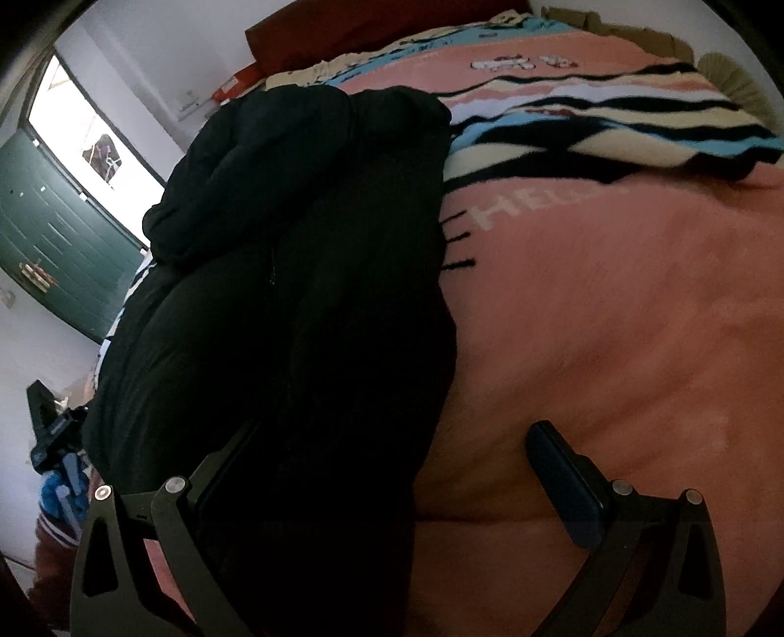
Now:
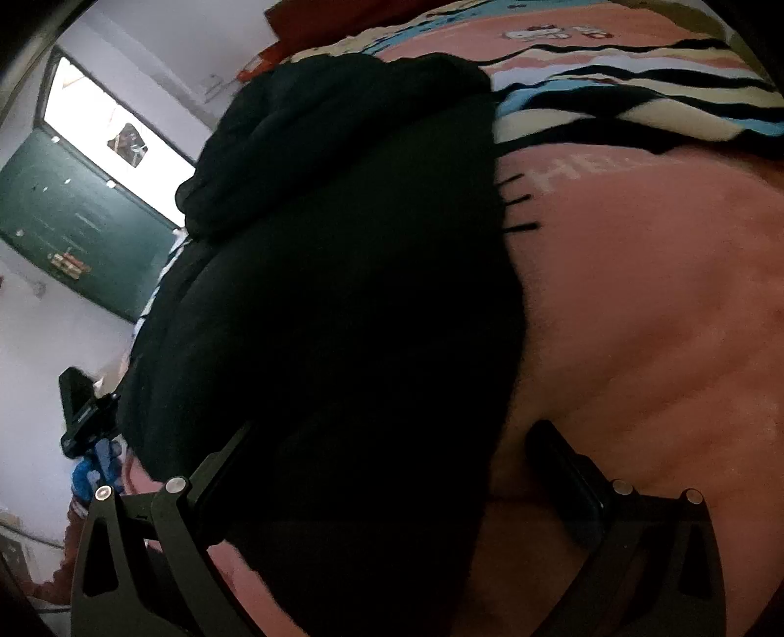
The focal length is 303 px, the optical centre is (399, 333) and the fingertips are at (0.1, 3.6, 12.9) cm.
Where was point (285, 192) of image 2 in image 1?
[244, 225]
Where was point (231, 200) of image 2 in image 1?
[195, 230]
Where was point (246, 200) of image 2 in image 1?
[207, 231]
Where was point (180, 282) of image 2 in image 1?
[144, 307]
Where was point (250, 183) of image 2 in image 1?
[212, 215]
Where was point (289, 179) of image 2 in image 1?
[248, 212]
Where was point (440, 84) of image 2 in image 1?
[399, 119]
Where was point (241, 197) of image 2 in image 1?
[203, 227]
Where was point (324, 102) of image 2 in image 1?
[286, 138]
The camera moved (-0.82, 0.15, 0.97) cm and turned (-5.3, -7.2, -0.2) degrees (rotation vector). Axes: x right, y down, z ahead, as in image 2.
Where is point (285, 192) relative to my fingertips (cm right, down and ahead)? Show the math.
In image 1: (244, 225)
Lens distortion: too large to triangulate
Depth by eye: about 18.0 cm
Right of the camera: about -7.7 cm
Down from the camera: about -9.7 cm
From the fingertips = (right, down, depth) - fingertips = (-7.7, -9.7, 18.0) - (0.1, 3.6, 12.9) = (-7.8, -13.3, 5.1) cm
Would the fingertips close on that exact spot? no
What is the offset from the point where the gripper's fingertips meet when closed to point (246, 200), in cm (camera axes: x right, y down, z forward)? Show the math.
In image 1: (207, 231)
Lens distortion: too large to triangulate
Depth by eye: about 18.2 cm
Right of the camera: about -11.0 cm
Down from the camera: about -9.6 cm
From the fingertips = (right, down, depth) - fingertips = (-11.0, -9.6, 18.2) - (0.1, 3.6, 12.9) = (-11.1, -13.2, 5.3) cm
Would the fingertips close on that exact spot? no
